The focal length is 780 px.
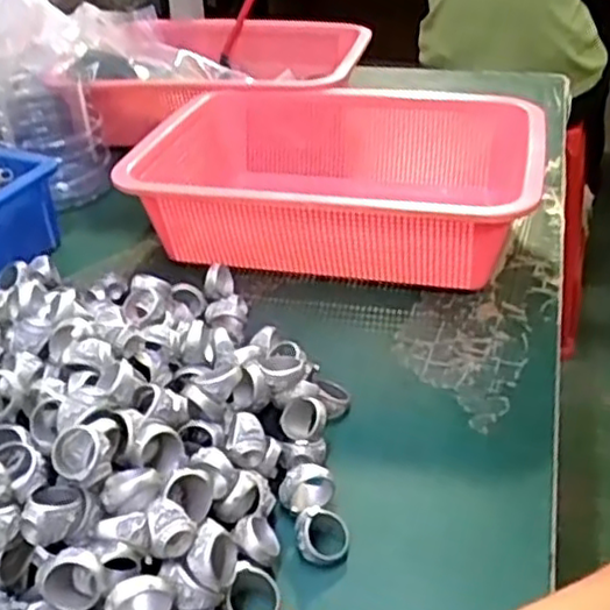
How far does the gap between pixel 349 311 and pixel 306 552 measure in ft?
0.696

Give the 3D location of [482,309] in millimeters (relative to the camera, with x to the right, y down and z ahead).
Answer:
(124, 3, 544)

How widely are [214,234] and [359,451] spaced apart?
8.06 inches

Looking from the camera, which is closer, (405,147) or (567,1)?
(405,147)

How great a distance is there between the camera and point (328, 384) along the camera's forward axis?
0.467 m

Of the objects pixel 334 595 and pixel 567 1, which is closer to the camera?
pixel 334 595

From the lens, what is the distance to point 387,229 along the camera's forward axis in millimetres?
510

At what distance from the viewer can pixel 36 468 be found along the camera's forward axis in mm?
346

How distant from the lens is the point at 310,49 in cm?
86.1

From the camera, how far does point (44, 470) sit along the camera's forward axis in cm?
34.8

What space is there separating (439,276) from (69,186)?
1.167 ft

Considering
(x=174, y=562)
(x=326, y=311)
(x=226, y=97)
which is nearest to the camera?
(x=174, y=562)

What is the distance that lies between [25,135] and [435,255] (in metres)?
0.393

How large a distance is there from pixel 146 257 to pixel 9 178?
124mm

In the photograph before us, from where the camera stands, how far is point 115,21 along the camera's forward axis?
2.789 feet

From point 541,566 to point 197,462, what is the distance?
0.171 meters

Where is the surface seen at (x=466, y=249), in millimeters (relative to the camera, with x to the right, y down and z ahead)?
(107, -37, 516)

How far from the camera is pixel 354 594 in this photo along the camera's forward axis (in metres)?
0.366

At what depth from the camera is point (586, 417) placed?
4.967 feet

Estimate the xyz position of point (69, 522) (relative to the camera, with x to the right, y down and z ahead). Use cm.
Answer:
(-9.8, 9.0, 33.2)

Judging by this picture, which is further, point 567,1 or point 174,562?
point 567,1

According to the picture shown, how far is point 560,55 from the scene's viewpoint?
4.364 feet

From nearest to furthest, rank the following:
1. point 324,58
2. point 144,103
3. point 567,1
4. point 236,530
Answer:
point 236,530 → point 144,103 → point 324,58 → point 567,1
